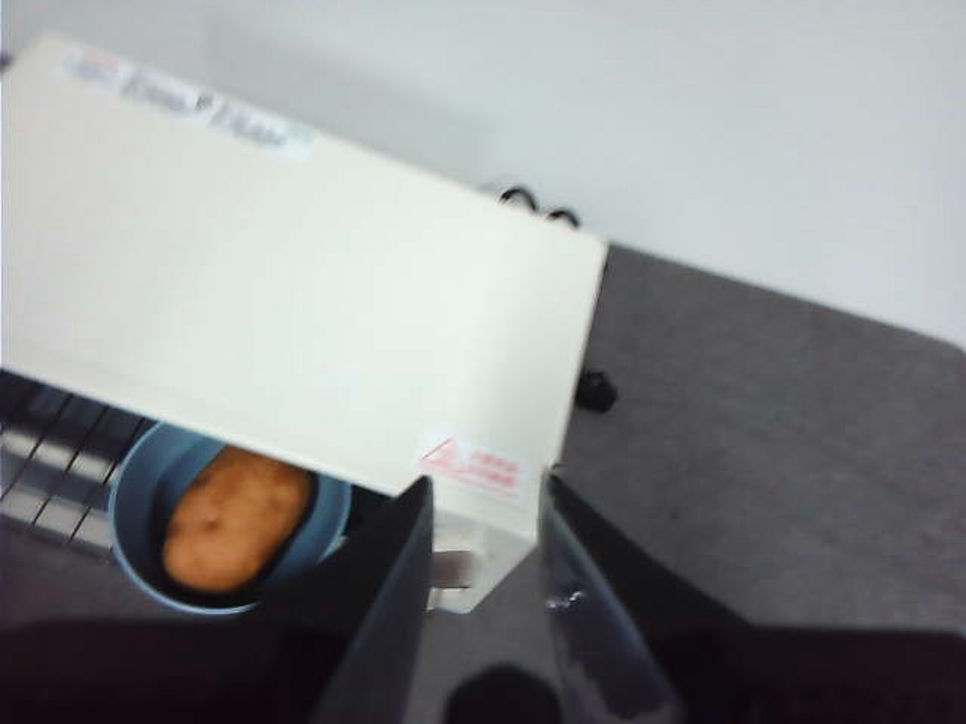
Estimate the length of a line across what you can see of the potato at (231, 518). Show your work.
True size ~ 5.9 cm
Edge pixels: (189, 486), (276, 553)
Size in pixels = sqrt((276 - 189)**2 + (553 - 486)**2) = 110 px
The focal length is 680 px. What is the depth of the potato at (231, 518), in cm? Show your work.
Depth = focal length * true size / size in pixels = 680 * 5.9 / 110 = 36.5 cm
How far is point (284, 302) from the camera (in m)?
0.349
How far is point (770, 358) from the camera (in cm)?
69.2
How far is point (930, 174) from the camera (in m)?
0.592
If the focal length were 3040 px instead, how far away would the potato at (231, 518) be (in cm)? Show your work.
Depth = focal length * true size / size in pixels = 3040 * 5.9 / 110 = 163.1 cm
